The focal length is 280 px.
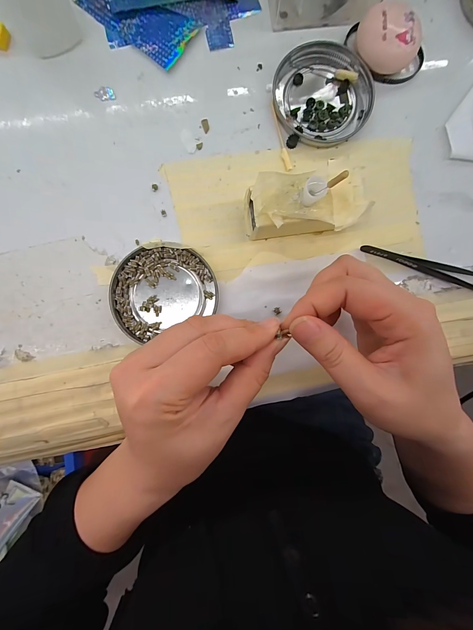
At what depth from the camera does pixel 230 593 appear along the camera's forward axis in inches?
6.42

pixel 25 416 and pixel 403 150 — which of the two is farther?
pixel 403 150

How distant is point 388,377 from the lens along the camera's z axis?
14.8 centimetres

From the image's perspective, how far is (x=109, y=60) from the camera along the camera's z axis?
0.221m

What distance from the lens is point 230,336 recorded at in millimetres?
139

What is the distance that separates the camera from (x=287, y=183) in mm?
191

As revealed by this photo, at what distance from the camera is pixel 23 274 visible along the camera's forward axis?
21.6 centimetres

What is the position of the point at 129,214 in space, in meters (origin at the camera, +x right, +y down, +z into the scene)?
(-0.085, -0.080, 0.220)

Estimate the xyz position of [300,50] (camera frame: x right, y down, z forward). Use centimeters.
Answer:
(5.1, -21.1, 22.1)

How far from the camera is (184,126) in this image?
0.732 ft

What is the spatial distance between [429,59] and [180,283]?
27.9 centimetres

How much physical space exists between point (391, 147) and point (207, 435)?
26.1 cm

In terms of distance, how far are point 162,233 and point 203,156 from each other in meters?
0.070

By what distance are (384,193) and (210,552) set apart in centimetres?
29.8

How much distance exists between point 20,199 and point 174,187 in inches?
4.70

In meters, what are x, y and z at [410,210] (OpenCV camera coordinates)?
(0.144, -0.086, 0.230)

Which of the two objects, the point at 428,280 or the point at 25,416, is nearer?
the point at 25,416

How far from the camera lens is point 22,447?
211 mm

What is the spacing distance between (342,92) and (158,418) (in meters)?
0.280

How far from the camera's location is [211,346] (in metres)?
0.132
